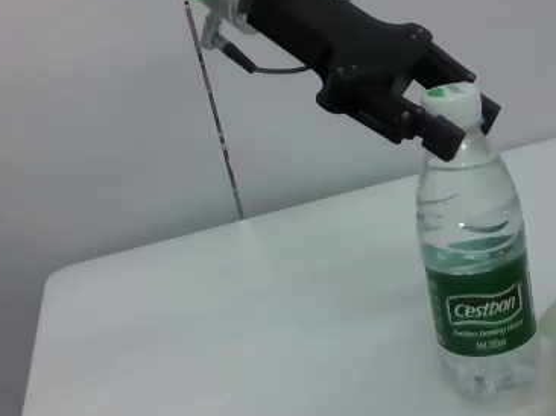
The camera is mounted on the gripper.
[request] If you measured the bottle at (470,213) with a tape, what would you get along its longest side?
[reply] Based on the photo, the length of the bottle at (470,213) is estimated at 17.9 centimeters.
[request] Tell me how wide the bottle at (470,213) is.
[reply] The breadth of the bottle at (470,213) is about 5.8 centimeters.
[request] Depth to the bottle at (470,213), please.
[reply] The distance from the camera to the bottle at (470,213) is 49.6 centimeters.
